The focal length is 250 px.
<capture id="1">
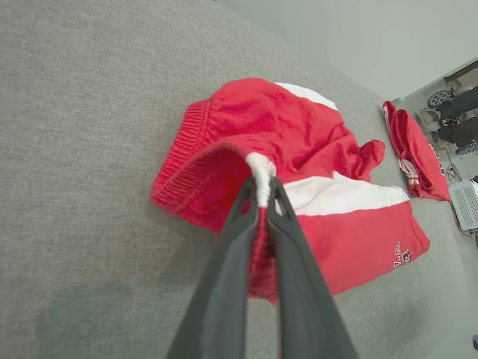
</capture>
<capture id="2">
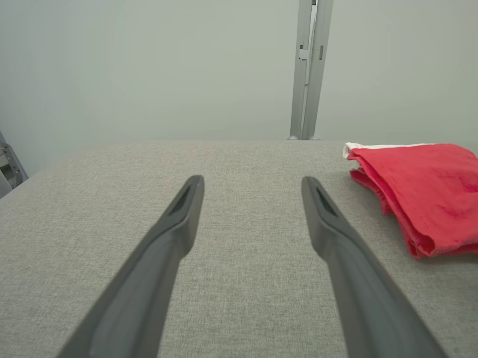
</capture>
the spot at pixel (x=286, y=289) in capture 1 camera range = 0.063 metres
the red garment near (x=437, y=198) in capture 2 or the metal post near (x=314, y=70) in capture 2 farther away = the metal post
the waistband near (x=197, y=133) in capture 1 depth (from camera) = 0.179 metres
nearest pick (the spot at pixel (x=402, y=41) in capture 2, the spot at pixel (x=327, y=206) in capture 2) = the spot at pixel (x=327, y=206) in capture 2
